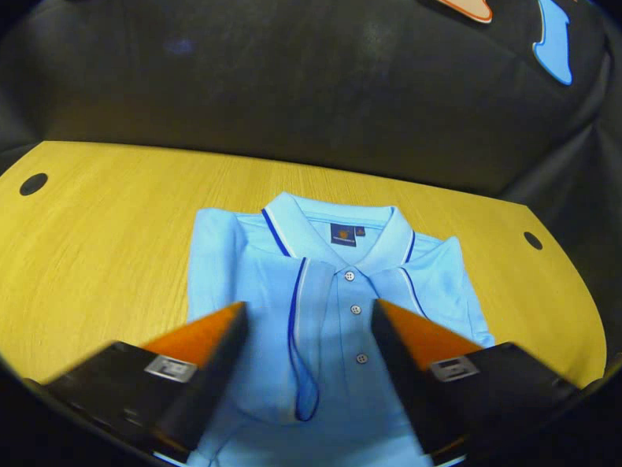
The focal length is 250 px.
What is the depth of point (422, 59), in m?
0.238
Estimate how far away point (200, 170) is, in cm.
28.6
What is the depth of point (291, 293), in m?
0.179
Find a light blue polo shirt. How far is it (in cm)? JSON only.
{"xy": [314, 257], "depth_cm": 21.5}
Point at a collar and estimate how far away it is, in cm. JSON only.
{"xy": [290, 211], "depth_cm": 25.3}
